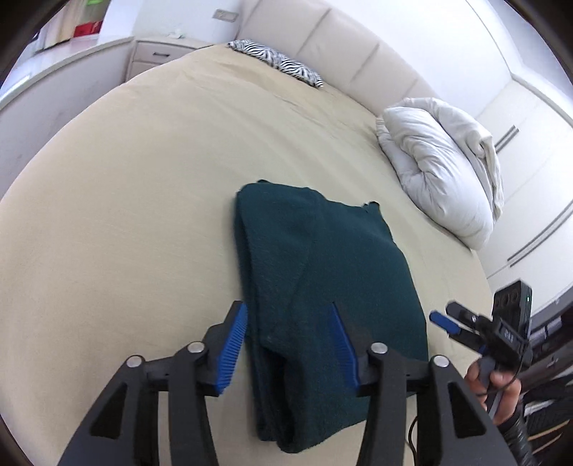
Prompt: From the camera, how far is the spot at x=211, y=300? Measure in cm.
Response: 14.7

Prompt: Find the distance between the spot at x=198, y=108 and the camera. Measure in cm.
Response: 28.4

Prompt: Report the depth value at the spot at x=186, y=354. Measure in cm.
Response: 6.8

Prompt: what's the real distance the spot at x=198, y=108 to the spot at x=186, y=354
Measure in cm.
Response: 36.0

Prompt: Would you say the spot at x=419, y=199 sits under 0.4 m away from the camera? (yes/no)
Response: No.

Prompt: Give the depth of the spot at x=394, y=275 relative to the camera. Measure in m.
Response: 0.237

